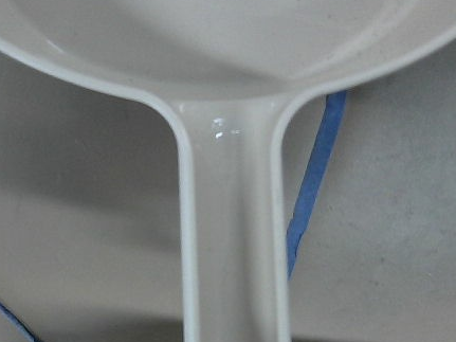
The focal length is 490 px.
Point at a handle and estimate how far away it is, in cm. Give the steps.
Position in the image: (237, 320)
Edge pixels: (184, 294), (286, 291)
Size in pixels = sqrt((286 - 184)**2 + (294 - 291)**2) = 102 px
Actual size ~ 3.1 cm
Depth = focal length * actual size / size in pixels = 490 * 3.1 / 102 = 14.9 cm
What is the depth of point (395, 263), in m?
0.280
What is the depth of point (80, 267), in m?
0.277
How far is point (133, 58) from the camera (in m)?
0.186
